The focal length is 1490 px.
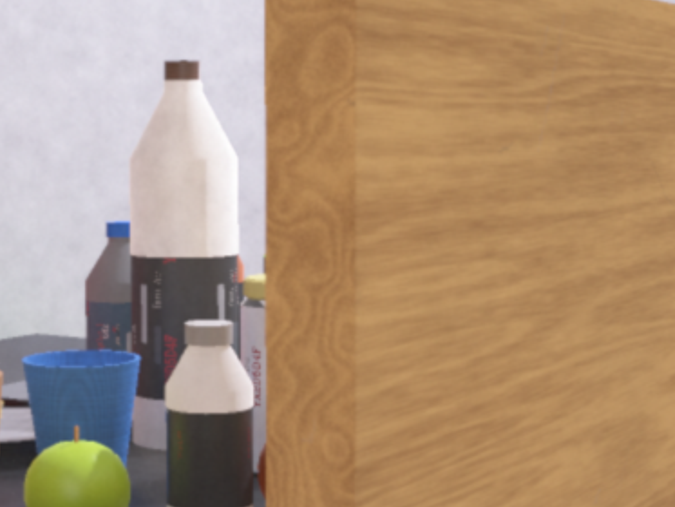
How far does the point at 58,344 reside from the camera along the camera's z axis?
1795 mm

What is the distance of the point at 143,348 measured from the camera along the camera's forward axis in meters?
1.19

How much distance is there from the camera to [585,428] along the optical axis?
0.38 m

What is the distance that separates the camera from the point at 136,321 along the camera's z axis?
3.935ft

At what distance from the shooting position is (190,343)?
939mm

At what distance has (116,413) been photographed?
1.06 metres

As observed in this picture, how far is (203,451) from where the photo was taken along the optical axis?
92.7 centimetres

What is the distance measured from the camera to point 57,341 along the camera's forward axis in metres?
1.83

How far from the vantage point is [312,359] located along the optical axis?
0.28 meters
